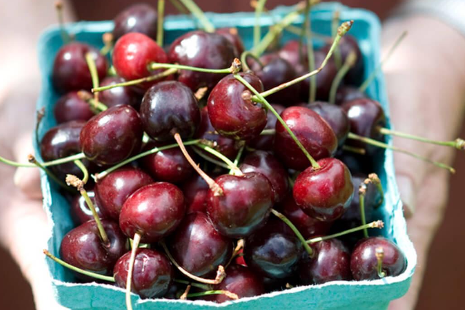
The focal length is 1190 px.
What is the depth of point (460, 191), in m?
0.54
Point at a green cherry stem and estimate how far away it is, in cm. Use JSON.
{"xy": [278, 119], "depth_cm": 36.4}
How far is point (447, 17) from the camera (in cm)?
47.2
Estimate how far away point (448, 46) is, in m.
0.46
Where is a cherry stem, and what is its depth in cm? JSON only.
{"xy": [394, 149], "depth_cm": 39.0}
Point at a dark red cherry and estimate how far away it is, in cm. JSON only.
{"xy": [240, 203], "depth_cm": 35.0}
